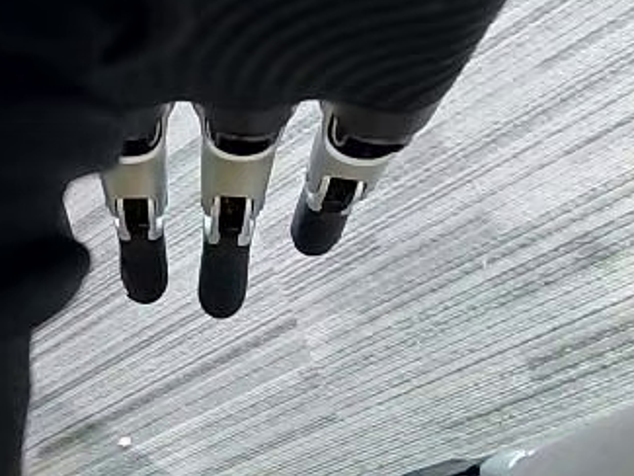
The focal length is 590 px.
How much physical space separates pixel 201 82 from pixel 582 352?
543 millimetres

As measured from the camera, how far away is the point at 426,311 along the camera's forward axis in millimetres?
596

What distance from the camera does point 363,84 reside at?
0.281ft

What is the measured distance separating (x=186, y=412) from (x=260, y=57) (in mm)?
623

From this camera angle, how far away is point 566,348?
1.816 ft

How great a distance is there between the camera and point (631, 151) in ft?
1.958

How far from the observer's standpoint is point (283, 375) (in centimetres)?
61.7

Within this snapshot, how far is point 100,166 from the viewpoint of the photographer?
59 mm

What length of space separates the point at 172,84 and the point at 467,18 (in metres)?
0.035

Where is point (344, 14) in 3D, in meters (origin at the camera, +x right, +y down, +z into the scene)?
(0.002, -0.024, 0.070)

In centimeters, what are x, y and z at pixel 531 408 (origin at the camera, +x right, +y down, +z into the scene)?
(18.1, 14.9, 54.3)

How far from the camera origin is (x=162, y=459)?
630 mm

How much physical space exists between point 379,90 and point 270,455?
563 millimetres

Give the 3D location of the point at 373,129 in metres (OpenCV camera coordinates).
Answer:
(0.009, -0.019, 0.115)

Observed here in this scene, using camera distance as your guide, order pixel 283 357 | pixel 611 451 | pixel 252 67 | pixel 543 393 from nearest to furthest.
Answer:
pixel 252 67
pixel 611 451
pixel 543 393
pixel 283 357

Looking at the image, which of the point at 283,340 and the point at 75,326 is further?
the point at 75,326

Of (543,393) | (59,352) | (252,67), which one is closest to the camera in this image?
(252,67)

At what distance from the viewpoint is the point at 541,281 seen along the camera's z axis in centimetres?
57.7

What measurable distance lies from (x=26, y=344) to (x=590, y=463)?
0.462ft

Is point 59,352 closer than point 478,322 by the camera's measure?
No

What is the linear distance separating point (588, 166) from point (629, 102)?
0.211 ft

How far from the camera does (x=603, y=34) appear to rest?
2.097ft
